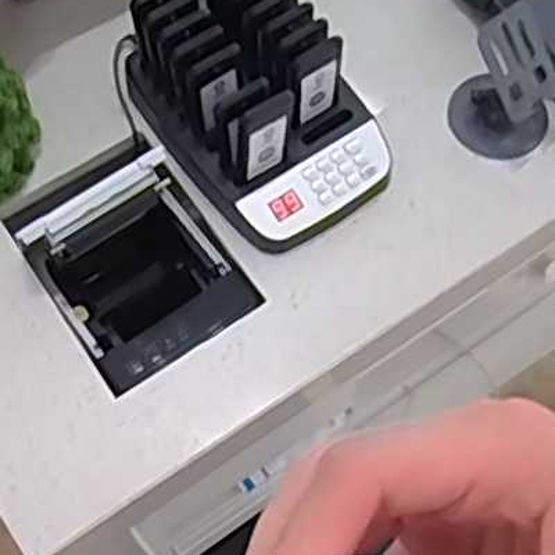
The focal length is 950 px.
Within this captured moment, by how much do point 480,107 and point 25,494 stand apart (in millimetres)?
490

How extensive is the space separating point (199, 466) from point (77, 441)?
29.1 cm

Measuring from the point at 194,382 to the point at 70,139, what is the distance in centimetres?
24.2

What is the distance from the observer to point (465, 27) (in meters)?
0.863

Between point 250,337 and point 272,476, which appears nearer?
point 250,337

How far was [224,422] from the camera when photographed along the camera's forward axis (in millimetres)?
724

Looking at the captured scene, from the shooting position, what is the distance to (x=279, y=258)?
0.777 metres

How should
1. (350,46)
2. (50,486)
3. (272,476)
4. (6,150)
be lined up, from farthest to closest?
(272,476) > (350,46) > (6,150) > (50,486)

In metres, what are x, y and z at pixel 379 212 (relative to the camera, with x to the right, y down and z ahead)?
(0.085, -0.053, 0.789)

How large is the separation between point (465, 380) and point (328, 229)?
1.217ft

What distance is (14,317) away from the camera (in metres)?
0.752

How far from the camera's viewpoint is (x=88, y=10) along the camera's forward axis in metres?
0.923

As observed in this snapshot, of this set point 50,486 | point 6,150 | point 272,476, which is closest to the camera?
point 50,486

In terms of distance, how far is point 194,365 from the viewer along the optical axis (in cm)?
73.9

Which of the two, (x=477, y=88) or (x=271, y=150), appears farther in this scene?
(x=477, y=88)

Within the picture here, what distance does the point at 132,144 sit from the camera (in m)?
0.825

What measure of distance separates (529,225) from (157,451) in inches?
13.70

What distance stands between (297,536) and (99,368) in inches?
21.22

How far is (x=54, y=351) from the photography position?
0.743m

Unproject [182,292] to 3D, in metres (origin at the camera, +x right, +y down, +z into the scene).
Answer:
(-0.081, 0.013, 0.808)

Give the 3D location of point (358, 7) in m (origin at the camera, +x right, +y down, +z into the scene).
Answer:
(0.075, -0.246, 0.881)

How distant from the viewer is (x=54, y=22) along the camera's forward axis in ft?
3.001

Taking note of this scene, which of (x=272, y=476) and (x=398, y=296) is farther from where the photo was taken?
(x=272, y=476)
